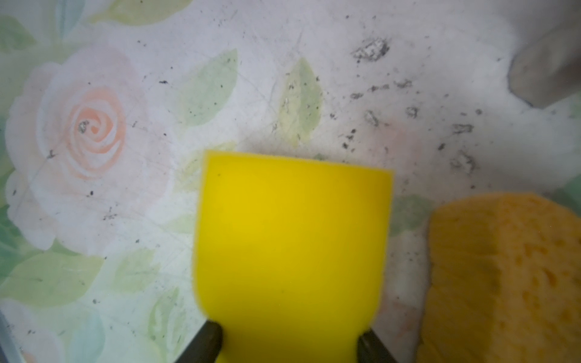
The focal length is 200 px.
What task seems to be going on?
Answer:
The gripper seems to be cleaning dark debris off a patterned surface.
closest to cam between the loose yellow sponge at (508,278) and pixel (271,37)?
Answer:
loose yellow sponge at (508,278)
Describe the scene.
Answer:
A bright yellow, flat-looking object is held between dark gripper tips above a pale surface with a floral and leaf pattern. Dark crumbs or specks are scattered over the surface. An orange-yellow sponge sits at the lower right, and part of a greyish object shows at the upper right.
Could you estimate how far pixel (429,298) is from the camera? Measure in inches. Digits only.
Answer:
3.5
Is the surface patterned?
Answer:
Yes, with flowers and leaves.
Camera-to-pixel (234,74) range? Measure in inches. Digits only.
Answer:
4.4
